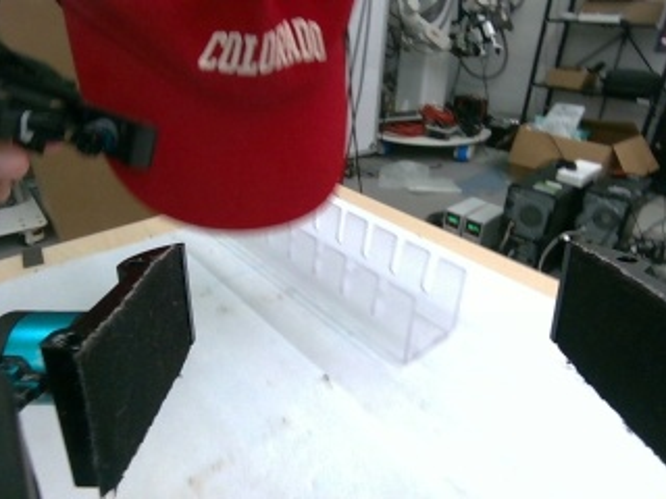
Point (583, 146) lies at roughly 2.36 m from the camera.
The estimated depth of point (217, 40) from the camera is 0.20 m.
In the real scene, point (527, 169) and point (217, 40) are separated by 2.68 m, point to point.
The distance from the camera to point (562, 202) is 1.55 m.
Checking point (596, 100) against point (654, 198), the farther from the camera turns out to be point (596, 100).
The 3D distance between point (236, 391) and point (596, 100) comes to 3.22 m.
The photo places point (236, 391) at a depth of 0.33 m.
